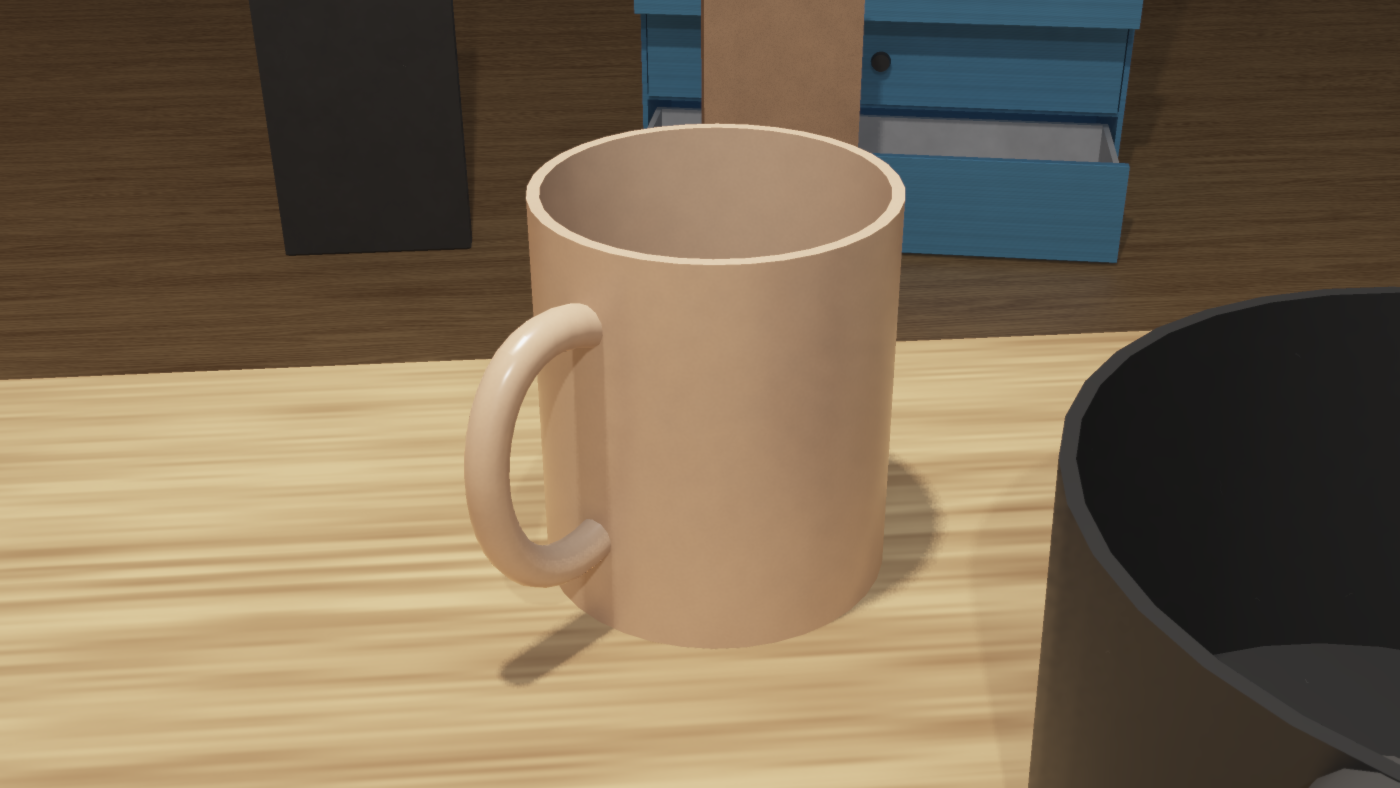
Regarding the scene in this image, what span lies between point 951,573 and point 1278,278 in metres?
1.785

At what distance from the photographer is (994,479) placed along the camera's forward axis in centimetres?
44.3

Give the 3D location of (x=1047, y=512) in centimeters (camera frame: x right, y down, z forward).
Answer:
(9.5, 3.3, 42.9)

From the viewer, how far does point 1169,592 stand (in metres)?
0.351

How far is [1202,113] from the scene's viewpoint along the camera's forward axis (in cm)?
260.9

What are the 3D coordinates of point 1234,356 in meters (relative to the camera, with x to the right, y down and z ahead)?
(0.112, -0.008, 0.328)

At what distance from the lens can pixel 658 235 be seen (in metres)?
0.414

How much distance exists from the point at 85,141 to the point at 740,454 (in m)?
2.422

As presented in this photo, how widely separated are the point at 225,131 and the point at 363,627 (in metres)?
2.329

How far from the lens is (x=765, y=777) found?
0.338 metres

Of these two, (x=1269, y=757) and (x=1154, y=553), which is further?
(x=1154, y=553)

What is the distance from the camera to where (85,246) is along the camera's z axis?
2.148m

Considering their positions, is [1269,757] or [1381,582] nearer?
[1269,757]

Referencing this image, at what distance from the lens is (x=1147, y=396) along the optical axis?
0.316m

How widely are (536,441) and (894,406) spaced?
11.0cm

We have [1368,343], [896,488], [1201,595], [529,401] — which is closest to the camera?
[1368,343]

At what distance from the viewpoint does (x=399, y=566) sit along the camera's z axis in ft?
1.338
